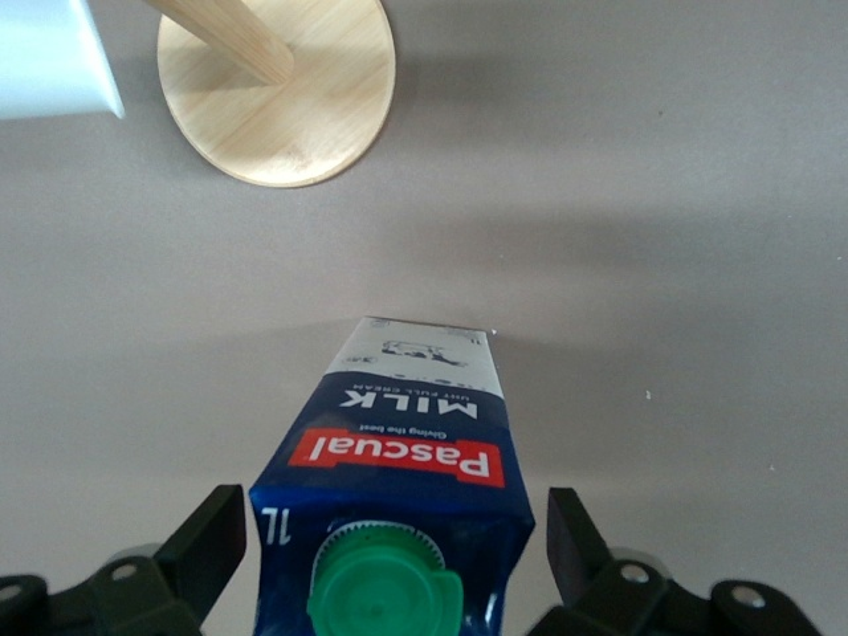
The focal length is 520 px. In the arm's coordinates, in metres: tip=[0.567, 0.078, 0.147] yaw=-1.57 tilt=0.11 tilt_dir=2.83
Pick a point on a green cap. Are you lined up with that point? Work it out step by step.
Green cap: at (386, 595)
Going straight down, the gripper lands at: (419, 377)
Offset right in the image ≈ 0.003 m
Offset up in the image ≈ 0.010 m (measured parallel to the ground, though from here the point appears below the landing spot)
Image right, in the arm's axes = (cos(yaw), sin(yaw)) = (cos(-1.57), sin(-1.57)) = (0.001, -1.000)
Image up, in the arm's axes = (-sin(yaw), cos(yaw)) = (1.000, 0.001)
Move = offset right × image right + offset up × image up = 0.003 × (0.001, -1.000) + 0.010 × (1.000, 0.001) = (0.010, -0.003) m
Goal = tip + move = (0.567, 0.078) + (0.010, -0.003) = (0.577, 0.075) m
Distance to move = √(0.010² + (-0.003)²) = 0.010 m
Lined up (within 0.02 m)? 0.010 < 0.02, so yes
